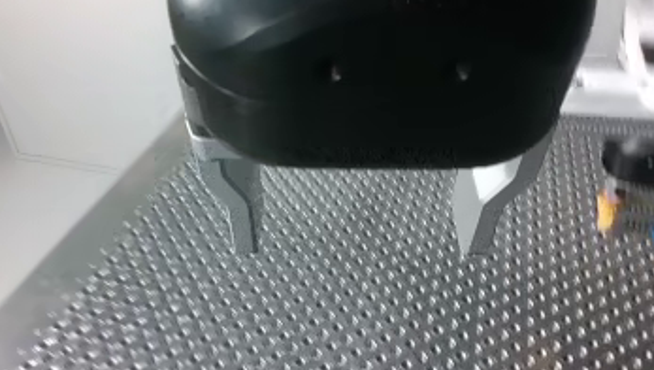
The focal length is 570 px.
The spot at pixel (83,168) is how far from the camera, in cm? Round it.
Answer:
185 cm.
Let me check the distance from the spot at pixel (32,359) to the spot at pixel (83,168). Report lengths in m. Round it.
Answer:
1.53 m.
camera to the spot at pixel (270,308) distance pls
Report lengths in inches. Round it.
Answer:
19 in.
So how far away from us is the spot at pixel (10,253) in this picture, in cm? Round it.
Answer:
154 cm.
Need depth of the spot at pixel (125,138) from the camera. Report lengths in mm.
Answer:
1707 mm.
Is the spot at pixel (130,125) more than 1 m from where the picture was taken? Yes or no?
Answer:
Yes.
